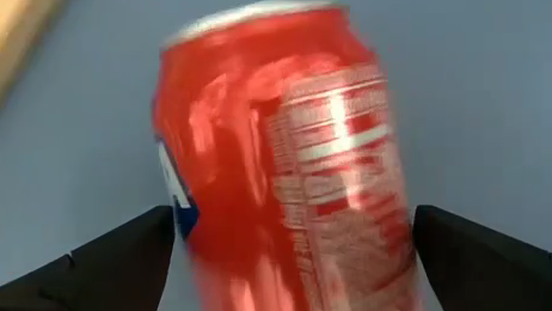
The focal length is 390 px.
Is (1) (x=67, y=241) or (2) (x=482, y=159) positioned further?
(2) (x=482, y=159)

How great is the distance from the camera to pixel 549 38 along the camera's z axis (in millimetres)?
161

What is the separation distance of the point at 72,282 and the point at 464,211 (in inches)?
6.00

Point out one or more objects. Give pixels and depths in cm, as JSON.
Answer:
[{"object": "toppled red can", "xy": [290, 176], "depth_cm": 8.2}]

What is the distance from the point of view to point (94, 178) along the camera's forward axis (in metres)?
0.139

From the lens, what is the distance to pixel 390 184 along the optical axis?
9.2 centimetres

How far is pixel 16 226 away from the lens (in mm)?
136

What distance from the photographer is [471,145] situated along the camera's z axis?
162mm

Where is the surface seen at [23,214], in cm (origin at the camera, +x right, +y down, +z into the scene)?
(-9.3, 2.2, 13.6)

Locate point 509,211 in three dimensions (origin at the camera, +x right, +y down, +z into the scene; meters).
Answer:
(0.100, 0.024, 0.168)

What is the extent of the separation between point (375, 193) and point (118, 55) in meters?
0.102

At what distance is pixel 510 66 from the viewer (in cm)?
16.0

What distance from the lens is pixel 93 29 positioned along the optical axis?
13.2 centimetres

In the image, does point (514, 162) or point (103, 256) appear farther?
point (514, 162)

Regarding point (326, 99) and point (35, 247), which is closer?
point (326, 99)

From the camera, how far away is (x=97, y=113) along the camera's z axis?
0.136 m

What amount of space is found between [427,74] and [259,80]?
98 millimetres

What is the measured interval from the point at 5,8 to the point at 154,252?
8.7cm
